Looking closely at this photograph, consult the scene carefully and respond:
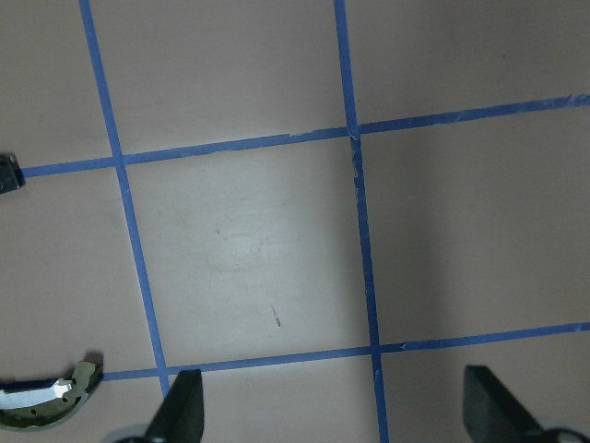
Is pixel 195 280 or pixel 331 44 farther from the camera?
pixel 195 280

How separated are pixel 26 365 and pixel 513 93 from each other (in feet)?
1.957

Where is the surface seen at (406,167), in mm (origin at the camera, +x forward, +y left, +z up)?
(429, -109, 56)

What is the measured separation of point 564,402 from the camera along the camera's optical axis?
1.572 feet

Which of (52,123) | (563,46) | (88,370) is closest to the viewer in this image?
(563,46)

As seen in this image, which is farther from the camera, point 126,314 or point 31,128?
point 126,314

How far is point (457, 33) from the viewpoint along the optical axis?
402 mm

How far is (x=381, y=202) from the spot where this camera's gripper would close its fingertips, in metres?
0.297

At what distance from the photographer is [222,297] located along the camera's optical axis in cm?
46.3

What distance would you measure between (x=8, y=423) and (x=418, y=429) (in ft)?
1.500

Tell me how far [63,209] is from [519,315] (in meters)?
0.497

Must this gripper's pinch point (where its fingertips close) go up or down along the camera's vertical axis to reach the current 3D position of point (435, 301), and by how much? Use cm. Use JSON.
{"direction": "down", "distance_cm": 2.6}

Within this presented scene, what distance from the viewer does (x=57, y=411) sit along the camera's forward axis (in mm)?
466

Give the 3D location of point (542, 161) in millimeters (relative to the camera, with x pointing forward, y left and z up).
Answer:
(425, -244, 61)

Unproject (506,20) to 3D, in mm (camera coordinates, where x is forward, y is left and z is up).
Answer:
(398, -195, 189)

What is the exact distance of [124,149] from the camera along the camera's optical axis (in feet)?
1.418

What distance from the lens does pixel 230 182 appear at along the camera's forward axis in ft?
1.432

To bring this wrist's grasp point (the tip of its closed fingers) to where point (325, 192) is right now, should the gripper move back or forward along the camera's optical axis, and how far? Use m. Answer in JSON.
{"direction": "forward", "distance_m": 0.276}

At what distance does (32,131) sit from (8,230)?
110mm

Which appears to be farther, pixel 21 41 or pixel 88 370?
pixel 88 370

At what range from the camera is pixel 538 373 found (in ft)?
1.550

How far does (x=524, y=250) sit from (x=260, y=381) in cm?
31.8

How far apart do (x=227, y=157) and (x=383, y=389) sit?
0.309 meters

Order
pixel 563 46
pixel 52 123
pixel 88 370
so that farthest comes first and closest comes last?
pixel 88 370 > pixel 52 123 > pixel 563 46

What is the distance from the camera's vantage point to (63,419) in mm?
461

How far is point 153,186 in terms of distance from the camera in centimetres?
43.9

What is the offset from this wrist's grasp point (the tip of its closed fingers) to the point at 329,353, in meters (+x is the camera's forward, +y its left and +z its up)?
(0.313, -0.023, -0.086)
